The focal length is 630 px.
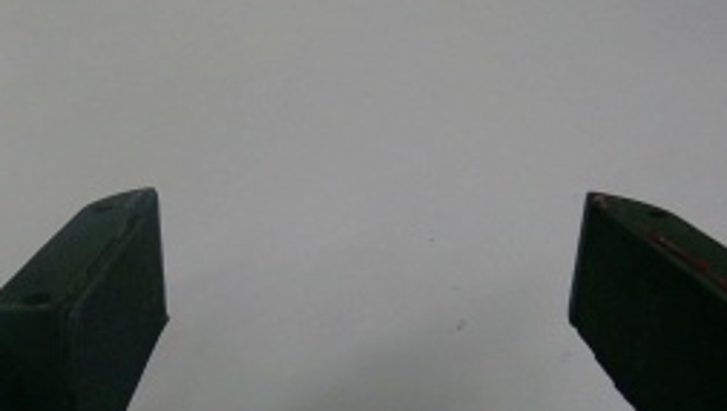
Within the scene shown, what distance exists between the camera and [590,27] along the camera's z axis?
0.812ft

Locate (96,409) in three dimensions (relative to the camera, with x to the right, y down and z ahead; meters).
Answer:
(-0.032, 0.024, 0.072)

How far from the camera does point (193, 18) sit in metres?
0.22

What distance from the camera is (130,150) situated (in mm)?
170

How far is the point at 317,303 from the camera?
14.3 centimetres

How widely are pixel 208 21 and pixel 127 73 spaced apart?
1.61 inches

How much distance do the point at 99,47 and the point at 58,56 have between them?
13 millimetres

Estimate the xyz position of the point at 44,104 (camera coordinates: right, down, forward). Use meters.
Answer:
(-0.096, -0.030, 0.179)

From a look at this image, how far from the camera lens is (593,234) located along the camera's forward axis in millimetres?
99

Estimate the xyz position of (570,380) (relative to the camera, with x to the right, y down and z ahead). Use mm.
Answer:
(44, 38, 138)

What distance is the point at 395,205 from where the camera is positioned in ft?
0.55

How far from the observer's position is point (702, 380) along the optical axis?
7.8 cm

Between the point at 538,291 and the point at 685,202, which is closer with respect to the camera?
the point at 538,291

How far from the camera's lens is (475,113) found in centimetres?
20.1

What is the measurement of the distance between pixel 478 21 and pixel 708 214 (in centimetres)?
10.8

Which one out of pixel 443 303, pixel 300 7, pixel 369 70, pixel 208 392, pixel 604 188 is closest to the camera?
pixel 208 392

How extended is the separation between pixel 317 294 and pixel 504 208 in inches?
2.33

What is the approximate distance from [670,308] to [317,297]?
3.14 inches

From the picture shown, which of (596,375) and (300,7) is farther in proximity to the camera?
(300,7)

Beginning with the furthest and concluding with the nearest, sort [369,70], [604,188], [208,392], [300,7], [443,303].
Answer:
[300,7] → [369,70] → [604,188] → [443,303] → [208,392]

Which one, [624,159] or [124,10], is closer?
[624,159]

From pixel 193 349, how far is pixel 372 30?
0.465 feet

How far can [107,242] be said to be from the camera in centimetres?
7.9
